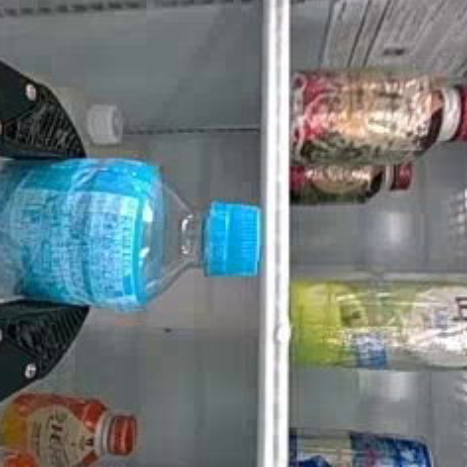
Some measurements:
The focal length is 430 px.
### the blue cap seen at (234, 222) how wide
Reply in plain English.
Approximately 22 millimeters.

